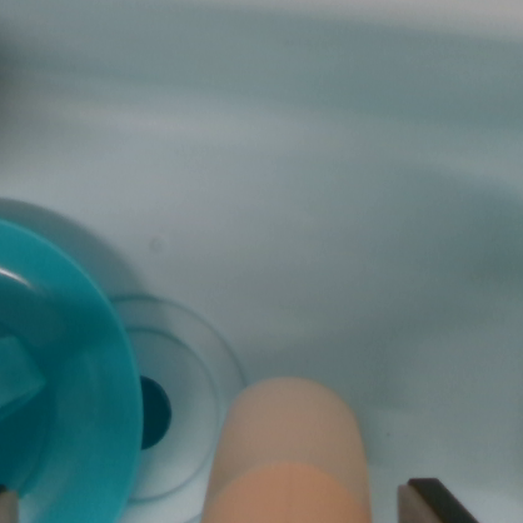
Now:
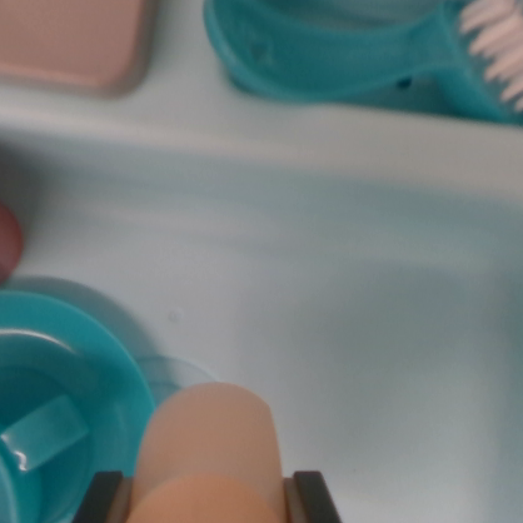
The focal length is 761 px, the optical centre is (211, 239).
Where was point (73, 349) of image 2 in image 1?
[29, 285]
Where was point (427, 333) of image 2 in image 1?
[476, 264]
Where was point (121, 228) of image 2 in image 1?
[91, 135]
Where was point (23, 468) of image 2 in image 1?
out of view
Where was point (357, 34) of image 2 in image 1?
out of view
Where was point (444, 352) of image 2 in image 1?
[498, 288]
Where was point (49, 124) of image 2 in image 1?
out of view
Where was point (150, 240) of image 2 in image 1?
[127, 151]
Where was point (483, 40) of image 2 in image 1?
out of view
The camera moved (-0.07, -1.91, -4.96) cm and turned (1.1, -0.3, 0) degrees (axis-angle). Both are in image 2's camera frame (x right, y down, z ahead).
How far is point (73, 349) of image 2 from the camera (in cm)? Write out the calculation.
Match in image 1: (29, 285)
Lens distortion: small
Without the rotation = (29, 285) rotated by (-1.1, 0.3, 0) degrees = (33, 300)
Parallax in y = 300 - 349 = -49 px
Pixels from centre = 300 - 239 = 61 px
Depth = (focal length × move down - pixels from centre × move ahead) / parallax = (761 × (-1.91) - 61 × (-4.96)) / (-49) = (-1453.51 - (-302.56)) / (-49) = -1150.95 / (-49) = 23.5 cm
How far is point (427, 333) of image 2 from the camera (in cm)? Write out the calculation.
Match in image 1: (476, 264)
Lens distortion: small
Without the rotation = (476, 264) rotated by (-1.1, 0.3, 0) degrees = (481, 279)
Parallax in x = 481 - 427 = 54 px
Pixels from centre = 481 - 211 = 270 px
Depth = (focal length × move right - pixels from centre × move ahead) / parallax = (761 × (-0.07) - 270 × (-4.96)) / 54 = (-53.27 - (-1339.2)) / 54 = 1285.93 / 54 = 23.8 cm
